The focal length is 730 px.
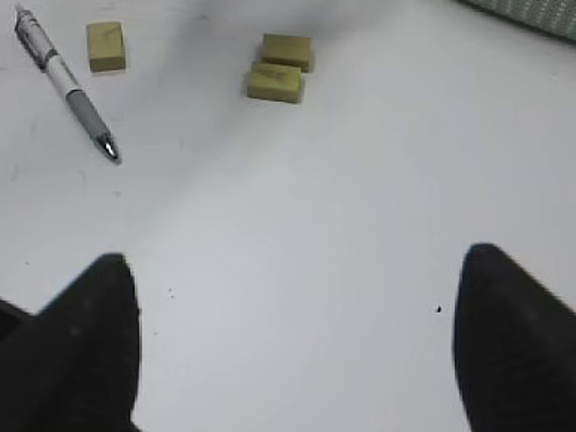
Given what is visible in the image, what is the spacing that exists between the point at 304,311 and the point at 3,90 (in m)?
0.227

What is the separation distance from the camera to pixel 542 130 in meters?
0.438

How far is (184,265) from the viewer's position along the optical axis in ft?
1.247

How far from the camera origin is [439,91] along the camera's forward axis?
45.2 cm

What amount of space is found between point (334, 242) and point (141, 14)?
0.696 feet

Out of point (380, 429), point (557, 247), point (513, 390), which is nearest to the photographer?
point (513, 390)

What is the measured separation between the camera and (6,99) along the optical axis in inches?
17.16

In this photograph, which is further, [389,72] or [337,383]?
[389,72]

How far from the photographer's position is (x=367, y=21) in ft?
1.594

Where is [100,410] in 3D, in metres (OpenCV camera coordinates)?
(-0.025, 0.026, 0.103)

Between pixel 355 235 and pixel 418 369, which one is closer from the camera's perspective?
pixel 418 369

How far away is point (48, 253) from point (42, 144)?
7.2cm

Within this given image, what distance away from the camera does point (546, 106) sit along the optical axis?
449 millimetres

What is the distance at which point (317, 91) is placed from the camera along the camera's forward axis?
0.448 meters

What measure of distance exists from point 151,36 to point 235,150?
0.109 m

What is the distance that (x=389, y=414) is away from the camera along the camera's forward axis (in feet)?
1.119

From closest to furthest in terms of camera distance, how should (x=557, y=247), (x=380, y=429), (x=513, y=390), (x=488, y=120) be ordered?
1. (x=513, y=390)
2. (x=380, y=429)
3. (x=557, y=247)
4. (x=488, y=120)

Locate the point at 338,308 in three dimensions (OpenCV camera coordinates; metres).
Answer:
(0.025, 0.046, 0.369)

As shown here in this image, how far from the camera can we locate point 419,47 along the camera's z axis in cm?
47.4

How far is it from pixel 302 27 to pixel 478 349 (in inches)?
15.64

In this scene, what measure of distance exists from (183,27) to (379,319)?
235 mm

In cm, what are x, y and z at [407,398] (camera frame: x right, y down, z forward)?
(5.5, 8.3, 34.5)
